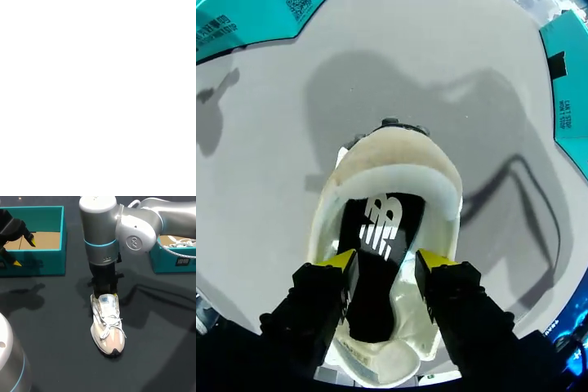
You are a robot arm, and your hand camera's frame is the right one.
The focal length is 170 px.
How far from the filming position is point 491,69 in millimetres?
149

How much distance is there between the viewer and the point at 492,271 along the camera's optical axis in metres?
0.200

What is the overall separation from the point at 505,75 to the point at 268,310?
1.675ft

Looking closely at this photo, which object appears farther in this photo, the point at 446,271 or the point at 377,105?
the point at 377,105

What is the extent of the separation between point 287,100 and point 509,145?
0.261 meters

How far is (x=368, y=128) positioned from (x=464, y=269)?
0.142 meters

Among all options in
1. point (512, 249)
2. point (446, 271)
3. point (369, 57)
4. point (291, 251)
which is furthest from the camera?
point (512, 249)

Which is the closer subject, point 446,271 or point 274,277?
point 446,271

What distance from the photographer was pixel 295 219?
0.546 feet

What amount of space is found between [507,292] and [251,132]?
17.32 inches

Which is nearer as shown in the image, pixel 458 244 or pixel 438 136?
pixel 438 136

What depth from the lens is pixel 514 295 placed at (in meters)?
0.220

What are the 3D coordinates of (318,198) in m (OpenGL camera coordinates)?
(-0.075, -0.003, -0.164)

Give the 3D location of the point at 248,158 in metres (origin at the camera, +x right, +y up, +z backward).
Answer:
(-0.168, 0.043, -0.149)

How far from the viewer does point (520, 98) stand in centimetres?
15.8

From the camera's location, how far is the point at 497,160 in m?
0.171

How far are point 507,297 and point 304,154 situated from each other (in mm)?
376

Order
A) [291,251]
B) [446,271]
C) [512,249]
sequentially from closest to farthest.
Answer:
[446,271] < [291,251] < [512,249]

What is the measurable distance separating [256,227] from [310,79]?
0.185 m

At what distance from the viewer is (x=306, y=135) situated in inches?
5.97

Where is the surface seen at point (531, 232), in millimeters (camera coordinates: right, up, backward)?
(210, -58, -195)

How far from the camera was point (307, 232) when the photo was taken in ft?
0.558

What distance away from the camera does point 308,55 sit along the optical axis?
13.2 cm
